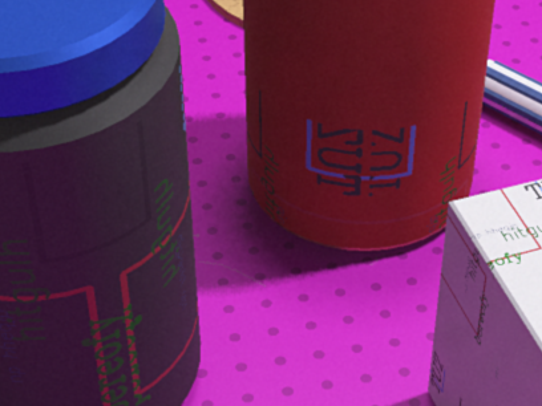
Input: Can you tell if the surface at <524, 364> is closer to the camera than the can at <365, 32>? (yes/no)
Output: Yes
Input: Depth to the surface at <93, 139>, please. I need it in mm. Leave out the unit.
Output: 274
Input: Distance from camera: which is greater, the surface at <137, 82> or the surface at <312, 53>?
Output: surface at <312, 53>
Input: Check whether the distance from the camera to the surface at <73, 301> is below 200 mm. (yes/no)
Output: No
Input: So is the surface at <172, 303> further from the camera than 230 mm, would you say? (yes/no)
Output: Yes
Input: What is the distance between the can at <365, 32> and the surface at <524, 364>, measured point to point? I need it in mm. Leave out the unit.
Output: 102
